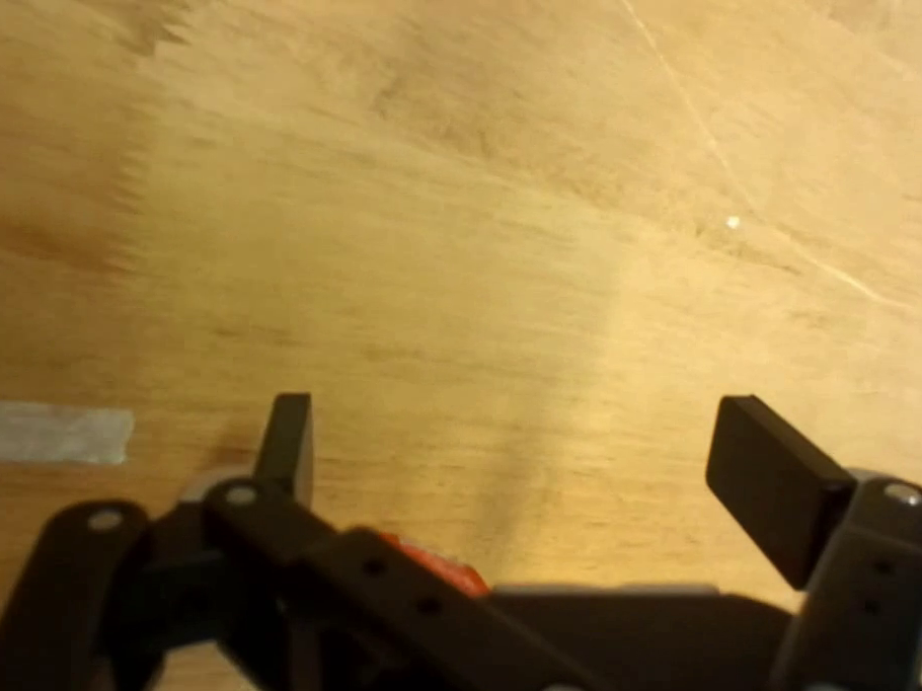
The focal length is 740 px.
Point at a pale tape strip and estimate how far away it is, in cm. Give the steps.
Location: (24, 431)
Edges: (19, 462), (23, 402)
Apparent size = √((23 - 19)² + (462 - 402)²) = 60 px
True size ≈ 1.3 cm
Depth = focal length × true size / apparent size = 740 × 1.3 / 60 = 16.0 cm
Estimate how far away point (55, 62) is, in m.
0.14
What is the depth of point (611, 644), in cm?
8.7
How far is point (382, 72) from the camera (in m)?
0.17
